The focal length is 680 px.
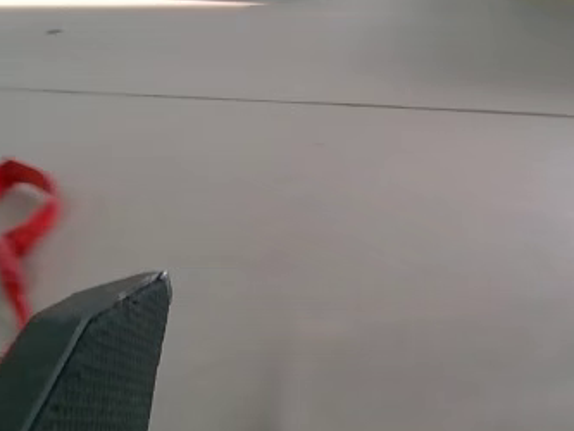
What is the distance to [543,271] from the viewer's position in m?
0.183

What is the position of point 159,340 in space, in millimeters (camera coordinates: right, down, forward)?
(-19, 18, 101)

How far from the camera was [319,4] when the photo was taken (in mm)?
380

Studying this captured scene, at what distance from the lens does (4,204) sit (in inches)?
8.86

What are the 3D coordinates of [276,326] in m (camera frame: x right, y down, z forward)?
(-0.002, 0.028, 0.170)

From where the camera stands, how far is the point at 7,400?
66 millimetres

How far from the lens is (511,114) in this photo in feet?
0.854

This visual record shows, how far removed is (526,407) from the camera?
0.143 m

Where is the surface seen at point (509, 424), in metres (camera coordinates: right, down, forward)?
(0.048, 0.045, 0.140)

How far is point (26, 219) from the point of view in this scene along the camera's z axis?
217 mm

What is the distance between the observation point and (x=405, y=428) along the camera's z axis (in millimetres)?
142

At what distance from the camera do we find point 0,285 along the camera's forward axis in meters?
0.189
